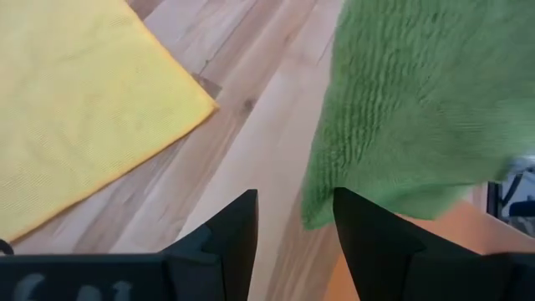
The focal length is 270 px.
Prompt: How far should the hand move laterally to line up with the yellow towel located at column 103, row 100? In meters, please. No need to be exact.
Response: left by 0.19 meters

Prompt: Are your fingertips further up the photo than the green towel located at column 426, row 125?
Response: no

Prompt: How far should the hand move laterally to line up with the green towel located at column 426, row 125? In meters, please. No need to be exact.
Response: right by 0.05 meters

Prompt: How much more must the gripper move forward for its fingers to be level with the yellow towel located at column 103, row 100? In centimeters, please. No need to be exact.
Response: roughly 19 centimeters

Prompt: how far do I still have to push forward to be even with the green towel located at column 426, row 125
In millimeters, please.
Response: roughly 7 millimeters

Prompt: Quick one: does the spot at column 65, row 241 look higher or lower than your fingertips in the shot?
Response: lower

